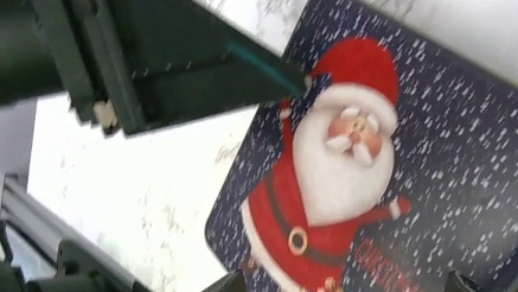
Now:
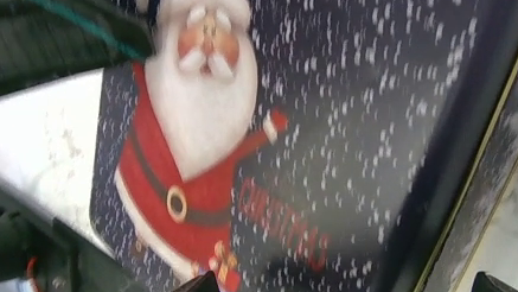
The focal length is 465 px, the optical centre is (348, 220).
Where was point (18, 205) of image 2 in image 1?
[95, 263]
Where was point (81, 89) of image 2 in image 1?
[194, 174]
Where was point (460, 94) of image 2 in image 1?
moved
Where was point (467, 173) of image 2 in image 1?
moved
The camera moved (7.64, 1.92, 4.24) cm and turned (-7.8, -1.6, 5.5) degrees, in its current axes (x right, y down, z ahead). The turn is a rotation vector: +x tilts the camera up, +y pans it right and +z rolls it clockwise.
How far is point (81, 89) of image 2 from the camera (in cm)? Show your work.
Same point in image 1: (194, 174)
Lens distortion: small
Corrected for the turn = (194, 174) rotated by (7.8, 1.6, -5.5) degrees = (198, 124)
Parallax in x = 198 - 81 = 117 px
Pixels from centre = 198 - 348 = -150 px
Depth = (focal length · move right - pixels from centre · move ahead) / parallax = (465 · 7.64 - (-150) · 4.24) / 117 = (3552.6 - (-636)) / 117 = 4188.6 / 117 = 35.8 cm
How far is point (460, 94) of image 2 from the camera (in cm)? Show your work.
Same point in image 1: it moved, so can't triangulate
Depth by eye ≈ 10.5 cm
